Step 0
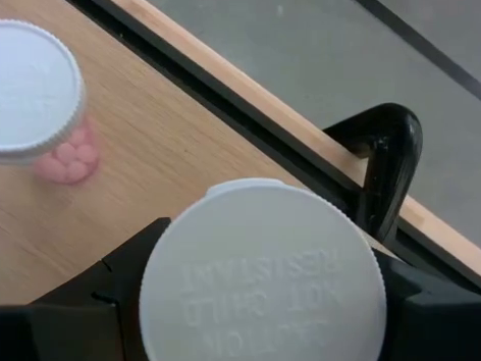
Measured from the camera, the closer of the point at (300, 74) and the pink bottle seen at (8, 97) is the pink bottle seen at (8, 97).
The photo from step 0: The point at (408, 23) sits 5 ft from the camera.
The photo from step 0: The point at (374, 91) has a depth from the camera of 4 ft.
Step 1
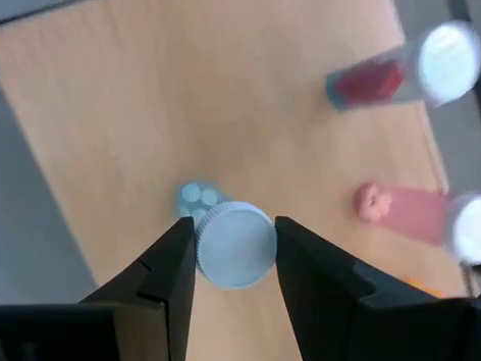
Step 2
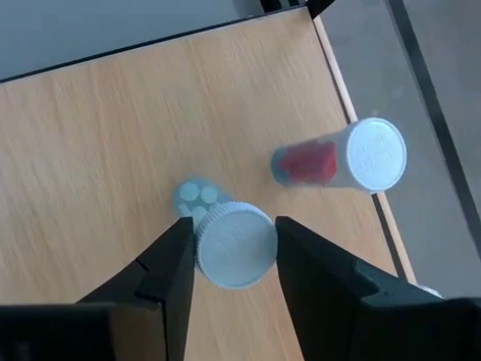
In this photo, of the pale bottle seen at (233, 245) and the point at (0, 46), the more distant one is the point at (0, 46).
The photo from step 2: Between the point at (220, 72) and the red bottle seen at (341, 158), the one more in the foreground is the red bottle seen at (341, 158).
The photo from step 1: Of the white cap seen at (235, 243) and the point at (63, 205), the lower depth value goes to the white cap seen at (235, 243).
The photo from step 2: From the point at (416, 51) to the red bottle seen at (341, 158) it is 5 ft.
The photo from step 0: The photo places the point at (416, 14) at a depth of 5 ft.
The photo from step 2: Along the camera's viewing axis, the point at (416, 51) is 5 ft out.
